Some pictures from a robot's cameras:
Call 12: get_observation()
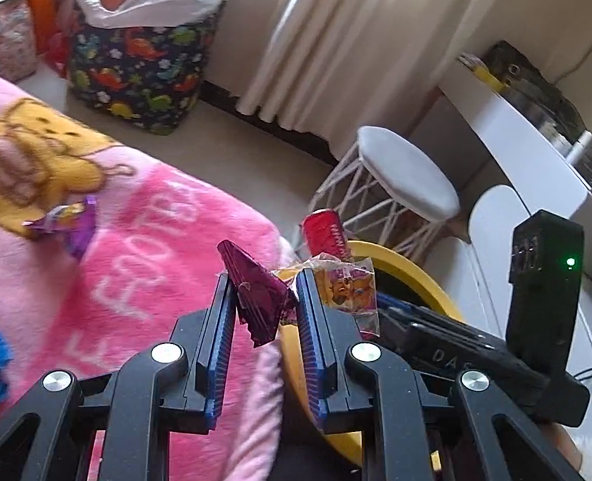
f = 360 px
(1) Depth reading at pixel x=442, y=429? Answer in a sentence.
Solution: The distance from the camera to pixel x=442, y=429 is 6.8 cm.
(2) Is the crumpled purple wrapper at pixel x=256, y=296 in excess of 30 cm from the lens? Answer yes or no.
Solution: no
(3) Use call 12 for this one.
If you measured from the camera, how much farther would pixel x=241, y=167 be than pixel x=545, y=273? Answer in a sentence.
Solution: Measured from the camera, pixel x=241, y=167 sits behind pixel x=545, y=273 by 114.6 cm.
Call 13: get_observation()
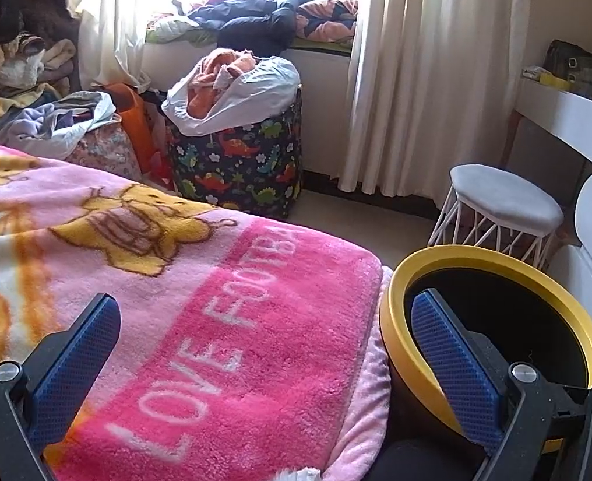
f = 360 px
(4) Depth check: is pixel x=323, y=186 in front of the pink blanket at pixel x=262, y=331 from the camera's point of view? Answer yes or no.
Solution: no
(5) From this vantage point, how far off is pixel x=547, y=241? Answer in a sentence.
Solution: The depth of pixel x=547, y=241 is 80.3 cm.
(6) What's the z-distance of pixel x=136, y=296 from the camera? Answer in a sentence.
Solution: Measured from the camera, pixel x=136, y=296 is 30.8 cm away.
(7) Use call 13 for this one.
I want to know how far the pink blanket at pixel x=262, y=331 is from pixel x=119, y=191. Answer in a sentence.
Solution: The Euclidean distance from the pink blanket at pixel x=262, y=331 to pixel x=119, y=191 measures 29.8 cm.
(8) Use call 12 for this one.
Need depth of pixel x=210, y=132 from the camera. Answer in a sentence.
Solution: Measured from the camera, pixel x=210, y=132 is 133.6 cm away.
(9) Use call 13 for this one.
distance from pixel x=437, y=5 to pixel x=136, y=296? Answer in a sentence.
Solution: Measured point to point, pixel x=437, y=5 and pixel x=136, y=296 are 135.3 cm apart.
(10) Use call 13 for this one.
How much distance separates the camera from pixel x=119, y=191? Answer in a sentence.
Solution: The image puts pixel x=119, y=191 at a depth of 45.0 cm.
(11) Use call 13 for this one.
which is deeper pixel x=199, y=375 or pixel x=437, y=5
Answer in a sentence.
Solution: Of the two, pixel x=199, y=375 and pixel x=437, y=5, the farther is pixel x=437, y=5.
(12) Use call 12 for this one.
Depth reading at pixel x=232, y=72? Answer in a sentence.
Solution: Relative to the camera, pixel x=232, y=72 sits at a depth of 132.4 cm.
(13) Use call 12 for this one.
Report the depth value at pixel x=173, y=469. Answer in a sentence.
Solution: Along the camera's viewing axis, pixel x=173, y=469 is 19.1 cm out.
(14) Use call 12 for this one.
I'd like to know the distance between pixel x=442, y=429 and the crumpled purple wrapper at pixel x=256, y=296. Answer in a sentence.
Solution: The Euclidean distance from pixel x=442, y=429 to the crumpled purple wrapper at pixel x=256, y=296 measures 6.7 cm.
